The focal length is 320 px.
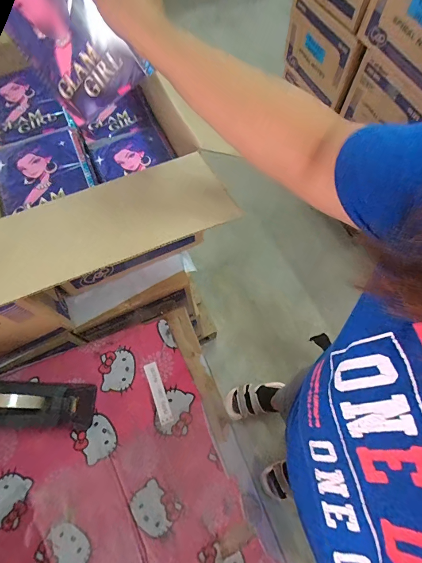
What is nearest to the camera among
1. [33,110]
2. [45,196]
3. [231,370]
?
[45,196]

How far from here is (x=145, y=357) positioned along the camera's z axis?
2.156ft

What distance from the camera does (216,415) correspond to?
0.615m

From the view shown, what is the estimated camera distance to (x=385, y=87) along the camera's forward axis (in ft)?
3.263

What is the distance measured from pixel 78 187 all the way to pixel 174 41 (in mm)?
306

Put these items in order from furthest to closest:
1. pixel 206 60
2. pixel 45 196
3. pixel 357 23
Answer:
pixel 357 23
pixel 45 196
pixel 206 60

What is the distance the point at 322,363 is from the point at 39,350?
631 mm

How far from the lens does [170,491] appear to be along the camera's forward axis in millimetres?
572

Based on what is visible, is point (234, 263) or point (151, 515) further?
point (234, 263)

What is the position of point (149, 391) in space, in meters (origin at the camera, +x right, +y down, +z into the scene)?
(-0.121, 0.215, 0.633)

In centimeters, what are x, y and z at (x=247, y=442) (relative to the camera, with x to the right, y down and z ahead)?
(13.4, 59.9, 121.6)

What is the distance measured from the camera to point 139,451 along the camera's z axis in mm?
594

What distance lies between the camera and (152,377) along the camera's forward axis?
2.104 ft

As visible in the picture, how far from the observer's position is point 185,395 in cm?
63.0

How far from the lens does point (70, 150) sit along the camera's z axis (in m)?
0.571

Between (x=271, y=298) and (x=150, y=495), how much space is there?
3.280 ft

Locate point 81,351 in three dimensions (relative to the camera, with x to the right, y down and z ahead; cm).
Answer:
(-26.6, 14.3, 66.0)

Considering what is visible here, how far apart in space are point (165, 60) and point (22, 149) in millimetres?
376

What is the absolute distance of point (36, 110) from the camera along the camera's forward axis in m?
0.602

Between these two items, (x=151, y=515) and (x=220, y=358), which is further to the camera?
(x=220, y=358)

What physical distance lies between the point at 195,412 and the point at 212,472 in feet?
0.337

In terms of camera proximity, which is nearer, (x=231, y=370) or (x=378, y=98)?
(x=378, y=98)

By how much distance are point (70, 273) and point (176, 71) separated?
259 millimetres
